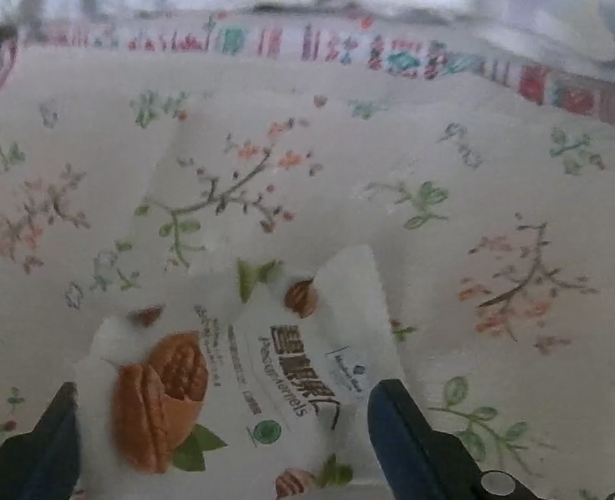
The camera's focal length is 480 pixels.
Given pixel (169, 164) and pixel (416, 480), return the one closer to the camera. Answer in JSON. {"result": "pixel (416, 480)"}
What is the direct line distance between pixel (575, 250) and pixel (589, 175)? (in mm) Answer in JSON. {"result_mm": 45}
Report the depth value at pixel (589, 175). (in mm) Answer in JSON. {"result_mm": 190}
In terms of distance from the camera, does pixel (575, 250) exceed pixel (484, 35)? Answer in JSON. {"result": false}
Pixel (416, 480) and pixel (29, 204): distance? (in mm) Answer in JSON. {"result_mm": 196}
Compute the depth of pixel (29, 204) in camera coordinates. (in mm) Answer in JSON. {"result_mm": 191}
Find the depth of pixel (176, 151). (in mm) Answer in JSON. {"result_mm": 202}
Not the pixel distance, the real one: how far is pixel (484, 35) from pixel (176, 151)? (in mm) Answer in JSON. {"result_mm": 154}
